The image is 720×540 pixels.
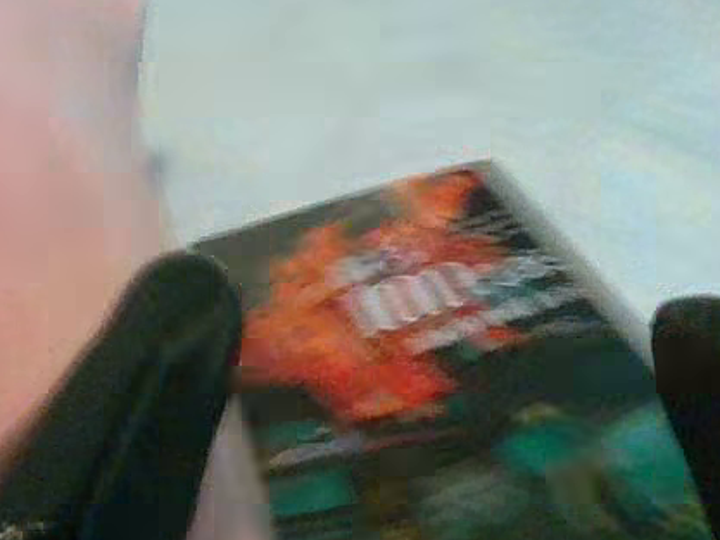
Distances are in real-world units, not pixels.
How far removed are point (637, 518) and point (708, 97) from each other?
28.3cm

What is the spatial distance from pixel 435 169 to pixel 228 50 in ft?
0.586

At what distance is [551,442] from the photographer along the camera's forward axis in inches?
8.56

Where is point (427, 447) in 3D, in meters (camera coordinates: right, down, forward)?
(0.021, 0.055, 0.218)

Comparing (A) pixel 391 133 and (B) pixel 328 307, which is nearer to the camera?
(B) pixel 328 307

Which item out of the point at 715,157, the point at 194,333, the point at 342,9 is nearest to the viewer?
the point at 194,333

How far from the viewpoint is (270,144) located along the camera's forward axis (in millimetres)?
358

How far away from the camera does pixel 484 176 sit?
325 millimetres

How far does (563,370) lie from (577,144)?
0.540 ft

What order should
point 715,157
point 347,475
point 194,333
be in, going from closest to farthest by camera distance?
point 194,333 < point 347,475 < point 715,157

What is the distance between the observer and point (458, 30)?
0.459 meters

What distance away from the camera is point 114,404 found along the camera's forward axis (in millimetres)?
67

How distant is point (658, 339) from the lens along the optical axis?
0.100m

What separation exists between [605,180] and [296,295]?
16.7 centimetres

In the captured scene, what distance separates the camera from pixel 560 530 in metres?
0.199

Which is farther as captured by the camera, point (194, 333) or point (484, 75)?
point (484, 75)

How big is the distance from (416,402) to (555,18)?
342 millimetres

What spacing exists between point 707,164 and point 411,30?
0.687 feet

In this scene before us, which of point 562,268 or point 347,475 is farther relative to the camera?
point 562,268

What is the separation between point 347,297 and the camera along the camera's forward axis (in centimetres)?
26.3

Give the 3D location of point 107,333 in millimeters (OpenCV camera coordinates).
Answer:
(-28, 7, 79)

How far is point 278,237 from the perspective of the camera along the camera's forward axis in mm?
290

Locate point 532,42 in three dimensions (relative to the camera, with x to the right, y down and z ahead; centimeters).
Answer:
(11.1, -14.6, 44.5)
